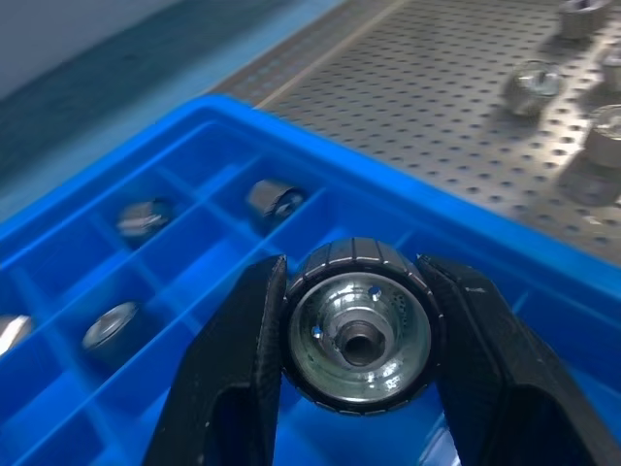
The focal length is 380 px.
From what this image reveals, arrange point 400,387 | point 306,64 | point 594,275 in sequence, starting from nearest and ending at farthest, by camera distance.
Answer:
point 400,387 < point 594,275 < point 306,64

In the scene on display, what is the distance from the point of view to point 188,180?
26.4 centimetres

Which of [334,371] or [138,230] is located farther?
[138,230]

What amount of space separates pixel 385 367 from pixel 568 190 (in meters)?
0.209

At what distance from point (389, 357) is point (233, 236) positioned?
5.88 inches

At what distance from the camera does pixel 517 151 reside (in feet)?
0.847

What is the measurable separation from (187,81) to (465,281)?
0.432 meters

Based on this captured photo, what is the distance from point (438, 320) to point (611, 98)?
29.7 centimetres

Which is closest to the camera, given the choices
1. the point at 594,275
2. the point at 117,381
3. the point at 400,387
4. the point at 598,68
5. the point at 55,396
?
the point at 400,387

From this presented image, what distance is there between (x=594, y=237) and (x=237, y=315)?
0.217 metres

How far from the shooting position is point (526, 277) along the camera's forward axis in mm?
146

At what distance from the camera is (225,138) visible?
0.860 feet

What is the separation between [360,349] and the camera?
83 mm

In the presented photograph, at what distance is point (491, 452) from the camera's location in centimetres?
6.5

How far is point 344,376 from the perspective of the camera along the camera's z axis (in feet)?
0.291

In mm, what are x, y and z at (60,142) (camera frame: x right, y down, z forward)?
(-271, -103, 405)

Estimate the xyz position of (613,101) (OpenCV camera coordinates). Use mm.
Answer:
(221, -99, 271)

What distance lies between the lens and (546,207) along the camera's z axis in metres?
0.225

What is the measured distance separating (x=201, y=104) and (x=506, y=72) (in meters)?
0.254

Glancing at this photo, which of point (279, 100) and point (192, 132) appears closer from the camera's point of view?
point (192, 132)

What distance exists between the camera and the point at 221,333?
0.070 m

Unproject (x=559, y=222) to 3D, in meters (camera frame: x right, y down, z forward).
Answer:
(0.144, -0.008, 0.217)

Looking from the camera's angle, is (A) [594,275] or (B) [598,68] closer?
(A) [594,275]
